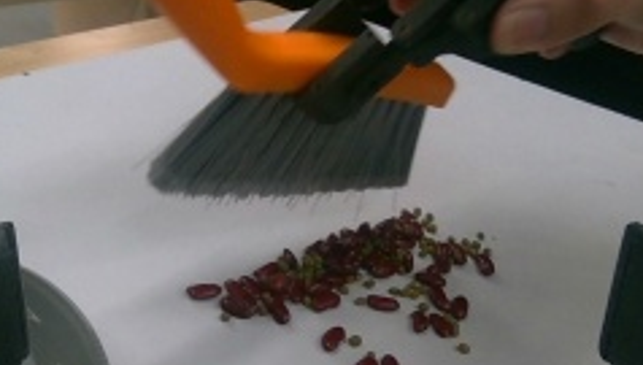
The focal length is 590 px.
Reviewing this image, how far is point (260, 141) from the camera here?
0.236 m

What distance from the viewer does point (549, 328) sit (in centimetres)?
29.6

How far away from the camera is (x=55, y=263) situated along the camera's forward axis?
26.0 centimetres

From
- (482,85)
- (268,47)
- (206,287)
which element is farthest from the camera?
(482,85)

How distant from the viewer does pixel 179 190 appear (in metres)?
0.233

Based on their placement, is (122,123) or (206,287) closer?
(206,287)

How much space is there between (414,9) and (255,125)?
0.234ft

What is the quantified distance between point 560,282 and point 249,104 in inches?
8.14

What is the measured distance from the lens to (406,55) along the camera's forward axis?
0.219m

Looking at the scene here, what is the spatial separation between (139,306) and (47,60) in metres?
0.325

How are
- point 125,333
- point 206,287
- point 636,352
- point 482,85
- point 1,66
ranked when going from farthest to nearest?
point 482,85
point 1,66
point 206,287
point 125,333
point 636,352

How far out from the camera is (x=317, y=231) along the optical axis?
1.067 ft

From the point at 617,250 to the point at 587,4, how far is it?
0.214 meters

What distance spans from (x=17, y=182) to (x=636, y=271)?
0.993 feet

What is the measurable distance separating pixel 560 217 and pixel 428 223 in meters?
0.099

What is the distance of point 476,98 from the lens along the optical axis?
55.6 centimetres

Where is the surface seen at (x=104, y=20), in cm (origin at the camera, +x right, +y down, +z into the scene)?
(-64.6, -48.1, 170.9)

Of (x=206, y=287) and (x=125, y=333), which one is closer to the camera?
(x=125, y=333)

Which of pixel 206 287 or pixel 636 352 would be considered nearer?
pixel 636 352

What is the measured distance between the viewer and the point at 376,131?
0.269 meters

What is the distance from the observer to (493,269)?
0.327 m

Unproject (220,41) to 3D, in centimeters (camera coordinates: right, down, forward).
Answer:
(-3.3, -4.6, 19.2)

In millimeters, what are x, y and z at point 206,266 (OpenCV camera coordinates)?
(-57, 41, 281)
